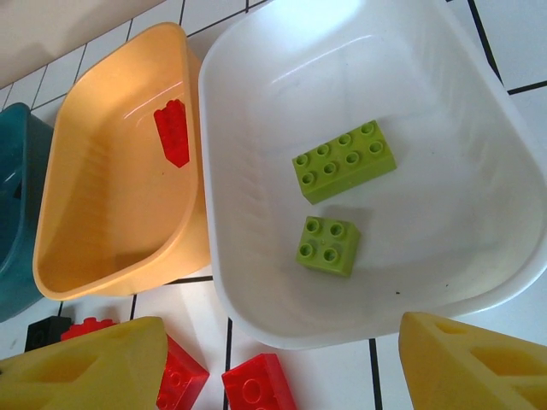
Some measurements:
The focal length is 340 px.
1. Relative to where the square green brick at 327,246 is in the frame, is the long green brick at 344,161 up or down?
up
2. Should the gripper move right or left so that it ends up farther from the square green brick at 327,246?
left
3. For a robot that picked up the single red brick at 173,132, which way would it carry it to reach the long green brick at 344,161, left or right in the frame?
right
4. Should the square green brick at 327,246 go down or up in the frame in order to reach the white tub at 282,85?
up
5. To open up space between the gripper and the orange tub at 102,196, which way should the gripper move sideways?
right
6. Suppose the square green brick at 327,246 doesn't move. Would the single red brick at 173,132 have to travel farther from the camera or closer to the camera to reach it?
closer
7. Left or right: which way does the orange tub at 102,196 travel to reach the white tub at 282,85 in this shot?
right
